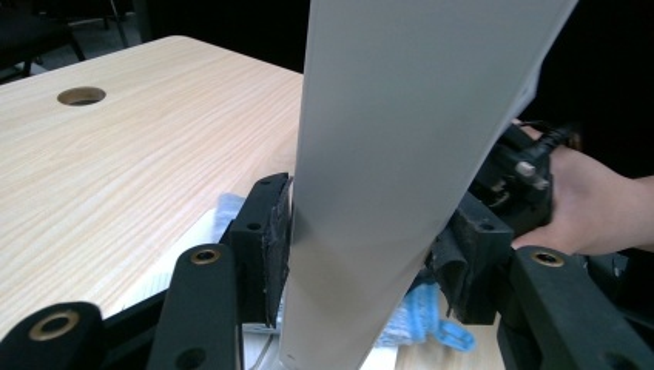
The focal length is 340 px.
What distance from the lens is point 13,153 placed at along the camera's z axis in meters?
0.310

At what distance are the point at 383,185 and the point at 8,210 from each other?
0.321 meters

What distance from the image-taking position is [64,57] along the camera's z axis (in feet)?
5.720

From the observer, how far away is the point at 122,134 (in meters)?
0.355

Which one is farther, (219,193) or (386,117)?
(219,193)

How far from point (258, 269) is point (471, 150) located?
0.053m

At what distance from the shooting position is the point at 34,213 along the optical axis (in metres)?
0.263

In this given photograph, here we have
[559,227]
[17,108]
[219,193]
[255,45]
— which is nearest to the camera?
[559,227]

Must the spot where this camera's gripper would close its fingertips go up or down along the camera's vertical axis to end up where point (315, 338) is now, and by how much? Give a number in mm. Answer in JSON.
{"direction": "down", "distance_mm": 61}

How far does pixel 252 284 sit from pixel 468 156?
0.056 metres

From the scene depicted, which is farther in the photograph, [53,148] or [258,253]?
[53,148]

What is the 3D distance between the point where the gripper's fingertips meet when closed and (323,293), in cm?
3.3

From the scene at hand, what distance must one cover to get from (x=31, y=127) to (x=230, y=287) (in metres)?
0.412

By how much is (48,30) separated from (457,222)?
4.414 ft

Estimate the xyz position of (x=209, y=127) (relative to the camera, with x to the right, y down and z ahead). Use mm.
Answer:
(-137, -68, 388)

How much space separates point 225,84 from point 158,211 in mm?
254

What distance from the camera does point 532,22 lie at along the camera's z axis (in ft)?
0.180

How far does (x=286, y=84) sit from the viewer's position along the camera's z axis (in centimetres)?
50.2

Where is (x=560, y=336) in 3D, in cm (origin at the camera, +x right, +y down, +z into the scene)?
(3.5, 2.3, 5.0)

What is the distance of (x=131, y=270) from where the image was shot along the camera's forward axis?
0.783 ft

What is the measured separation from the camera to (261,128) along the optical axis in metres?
0.402

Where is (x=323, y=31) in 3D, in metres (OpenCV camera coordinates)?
(-0.001, -0.030, 0.064)

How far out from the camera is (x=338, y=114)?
0.073 metres

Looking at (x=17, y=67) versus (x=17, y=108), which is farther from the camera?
(x=17, y=67)

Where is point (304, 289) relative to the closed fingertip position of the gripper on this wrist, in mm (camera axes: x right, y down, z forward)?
(-18, 30, 8)

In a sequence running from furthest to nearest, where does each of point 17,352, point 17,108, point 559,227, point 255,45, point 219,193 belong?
point 255,45
point 17,108
point 219,193
point 559,227
point 17,352

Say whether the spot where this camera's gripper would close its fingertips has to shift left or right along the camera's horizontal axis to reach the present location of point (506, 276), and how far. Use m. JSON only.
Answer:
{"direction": "right", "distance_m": 0.029}
